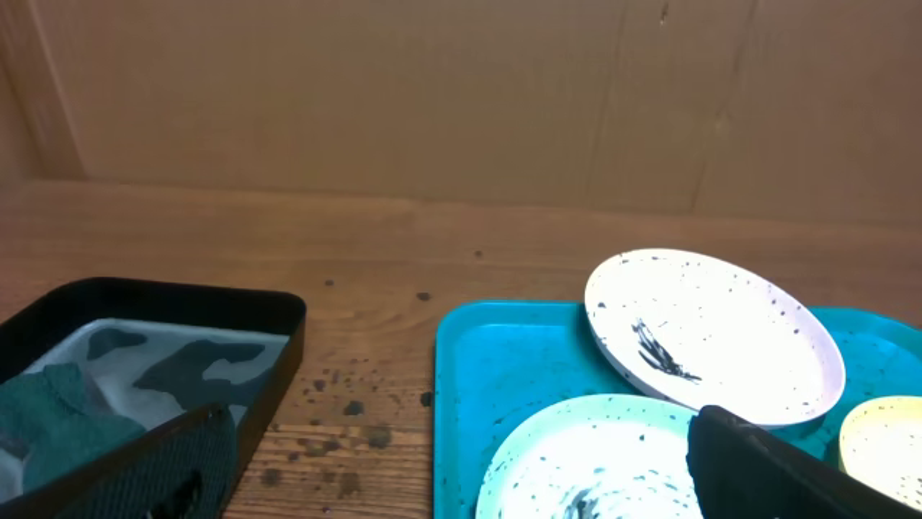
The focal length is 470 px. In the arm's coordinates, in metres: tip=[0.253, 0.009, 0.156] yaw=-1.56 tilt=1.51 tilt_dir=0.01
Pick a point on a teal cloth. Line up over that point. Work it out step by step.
Teal cloth: pixel (52, 423)
Going straight down, the gripper lands: below the picture
Offset right in the picture ~ -0.205 m
Offset up in the picture ~ 0.101 m
Picture right, in the arm's axes = (cos(yaw), sin(yaw)) = (cos(-1.56), sin(-1.56)) = (0.011, -1.000)
Picture up, in the arm's axes = (-sin(yaw), cos(yaw)) = (1.000, 0.011)
Move = offset right * picture right + offset up * picture up = -0.205 * (0.011, -1.000) + 0.101 * (1.000, 0.011) = (0.099, 0.206) m
New position = tip + move = (0.253, 0.009) + (0.099, 0.206) = (0.352, 0.215) m
Length of the move = sqrt(0.099**2 + 0.206**2) = 0.229 m
Lined up before the move (within 0.02 m)? 0.229 >= 0.02, so no
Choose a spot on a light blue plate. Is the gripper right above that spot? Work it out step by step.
Light blue plate: pixel (520, 361)
Going straight down, the gripper lands: below the picture
Offset right in the picture ~ 0.054 m
Offset up in the picture ~ 0.202 m
Picture right, in the arm's axes = (cos(yaw), sin(yaw)) = (cos(-1.56), sin(-1.56)) = (0.011, -1.000)
Picture up, in the arm's axes = (-sin(yaw), cos(yaw)) = (1.000, 0.011)
Move = offset right * picture right + offset up * picture up = 0.054 * (0.011, -1.000) + 0.202 * (1.000, 0.011) = (0.203, -0.052) m
New position = tip + move = (0.253, 0.009) + (0.203, -0.052) = (0.456, -0.043) m
Length of the move = sqrt(0.203**2 + (-0.052)**2) = 0.210 m
Lined up (within 0.02 m)? 0.210 >= 0.02, so no
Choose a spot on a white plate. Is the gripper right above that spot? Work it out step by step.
White plate: pixel (709, 338)
Going straight down, the gripper lands: below the picture
Offset right in the picture ~ 0.211 m
Offset up in the picture ~ 0.233 m
Picture right, in the arm's axes = (cos(yaw), sin(yaw)) = (cos(-1.56), sin(-1.56)) = (0.011, -1.000)
Picture up, in the arm's axes = (-sin(yaw), cos(yaw)) = (1.000, 0.011)
Move = offset right * picture right + offset up * picture up = 0.211 * (0.011, -1.000) + 0.233 * (1.000, 0.011) = (0.235, -0.208) m
New position = tip + move = (0.253, 0.009) + (0.235, -0.208) = (0.488, -0.199) m
Length of the move = sqrt(0.235**2 + (-0.208)**2) = 0.314 m
Lined up (within 0.02 m)? 0.314 >= 0.02, so no
